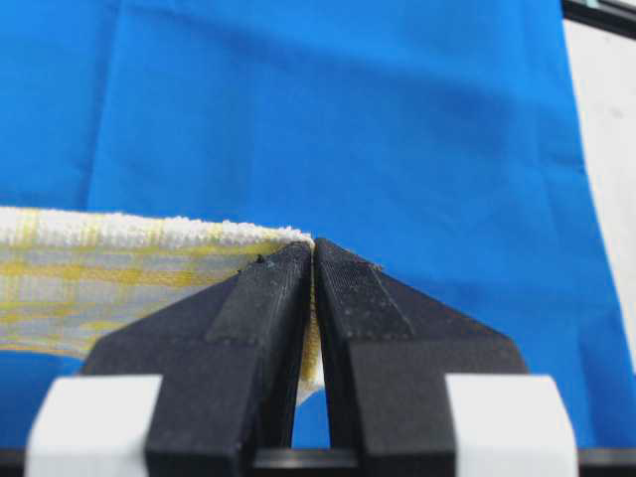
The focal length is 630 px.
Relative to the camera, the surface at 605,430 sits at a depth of 337mm.
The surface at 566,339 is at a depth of 354mm.
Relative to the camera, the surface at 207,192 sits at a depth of 326mm.
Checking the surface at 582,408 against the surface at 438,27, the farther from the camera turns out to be the surface at 438,27.
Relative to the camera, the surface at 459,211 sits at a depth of 370mm.
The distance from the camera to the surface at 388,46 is 410mm.
